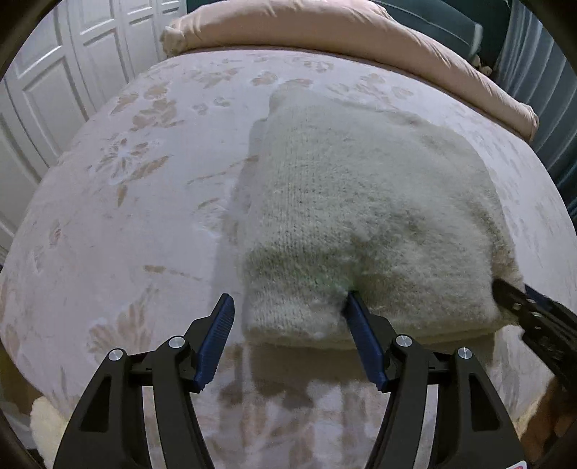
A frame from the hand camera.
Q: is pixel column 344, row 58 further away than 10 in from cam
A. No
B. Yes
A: B
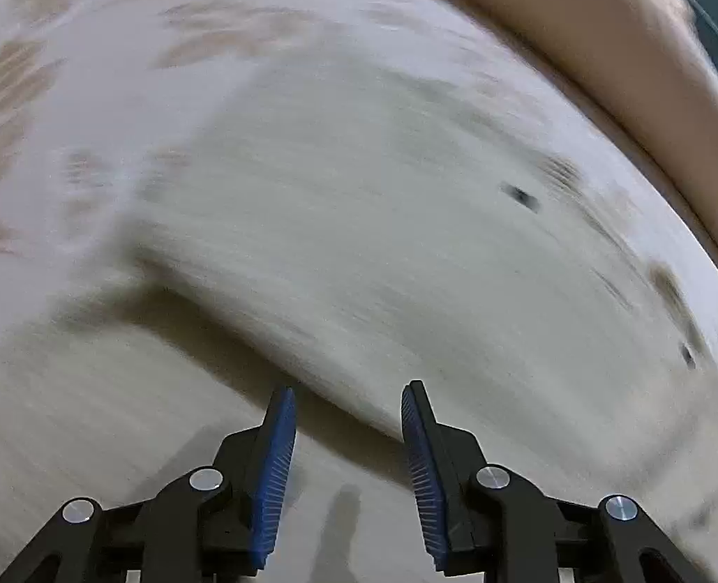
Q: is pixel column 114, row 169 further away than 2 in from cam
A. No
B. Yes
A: B
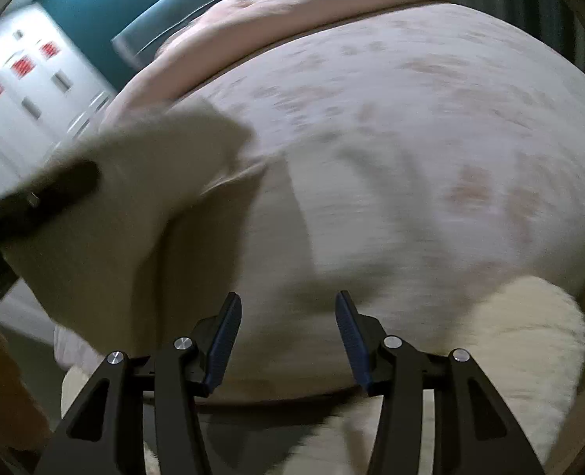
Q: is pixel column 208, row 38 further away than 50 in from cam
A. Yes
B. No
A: B
